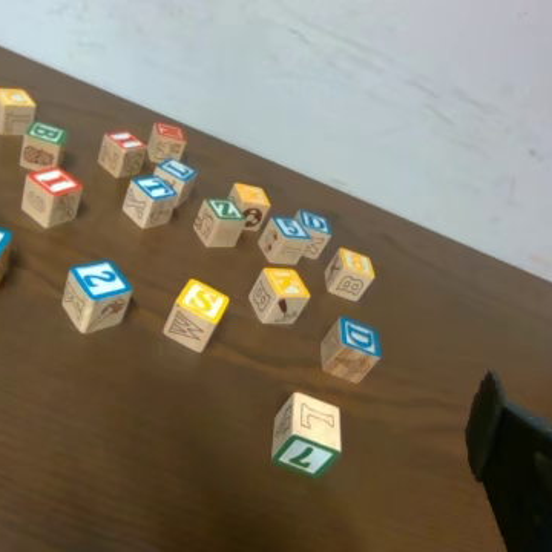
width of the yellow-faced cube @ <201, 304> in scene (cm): 3
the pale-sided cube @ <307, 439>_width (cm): 4
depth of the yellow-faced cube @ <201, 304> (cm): 32
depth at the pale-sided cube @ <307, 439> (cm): 27
